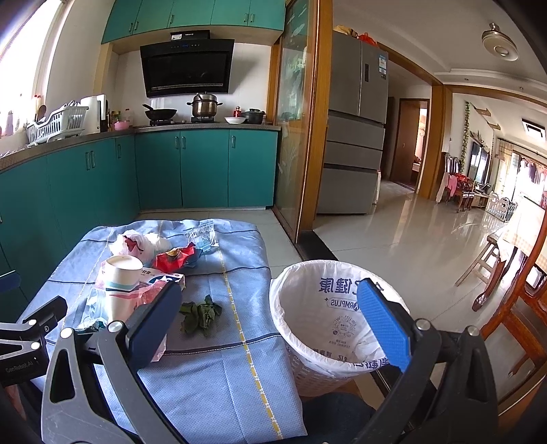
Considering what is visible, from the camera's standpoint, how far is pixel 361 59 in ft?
4.571

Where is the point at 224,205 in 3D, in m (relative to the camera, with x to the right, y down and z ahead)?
(-0.424, -0.146, 1.899)

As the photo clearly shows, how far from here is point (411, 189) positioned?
12.524 ft

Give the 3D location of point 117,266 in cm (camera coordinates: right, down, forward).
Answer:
(-18.6, 5.4, 20.1)

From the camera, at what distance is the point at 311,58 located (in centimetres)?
101.5

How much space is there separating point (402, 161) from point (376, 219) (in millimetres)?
3131

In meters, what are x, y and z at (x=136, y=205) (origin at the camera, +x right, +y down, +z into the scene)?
(-1.187, -0.141, 1.589)

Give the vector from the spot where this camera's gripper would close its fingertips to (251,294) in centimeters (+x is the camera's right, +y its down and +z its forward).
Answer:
(-3.5, 9.1, 22.2)

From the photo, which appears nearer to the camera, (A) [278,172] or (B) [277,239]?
(B) [277,239]

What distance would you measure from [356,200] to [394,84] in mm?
3713

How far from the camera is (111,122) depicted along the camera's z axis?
1198 millimetres

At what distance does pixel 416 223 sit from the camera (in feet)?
6.897

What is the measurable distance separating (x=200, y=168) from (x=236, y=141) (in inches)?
15.34

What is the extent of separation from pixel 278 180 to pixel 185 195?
843 mm

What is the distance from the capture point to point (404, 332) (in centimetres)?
6.4

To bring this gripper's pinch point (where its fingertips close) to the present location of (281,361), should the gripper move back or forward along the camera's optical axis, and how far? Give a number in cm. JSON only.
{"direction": "forward", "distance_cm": 10.4}

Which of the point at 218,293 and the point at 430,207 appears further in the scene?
the point at 430,207

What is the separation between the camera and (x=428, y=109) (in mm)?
2960

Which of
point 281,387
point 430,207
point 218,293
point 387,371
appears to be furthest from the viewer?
point 430,207

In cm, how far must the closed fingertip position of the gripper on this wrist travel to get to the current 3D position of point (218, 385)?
18.4

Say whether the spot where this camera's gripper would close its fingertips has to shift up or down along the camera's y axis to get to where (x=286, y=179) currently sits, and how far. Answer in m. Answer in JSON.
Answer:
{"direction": "up", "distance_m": 0.376}

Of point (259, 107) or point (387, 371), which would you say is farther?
point (259, 107)

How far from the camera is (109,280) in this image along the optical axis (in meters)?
0.193

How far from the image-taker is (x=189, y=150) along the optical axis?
1.611m

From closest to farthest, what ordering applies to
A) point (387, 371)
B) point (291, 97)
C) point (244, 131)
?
1. point (387, 371)
2. point (291, 97)
3. point (244, 131)

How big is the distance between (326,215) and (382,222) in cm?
63.9

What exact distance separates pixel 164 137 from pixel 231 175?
2.267 feet
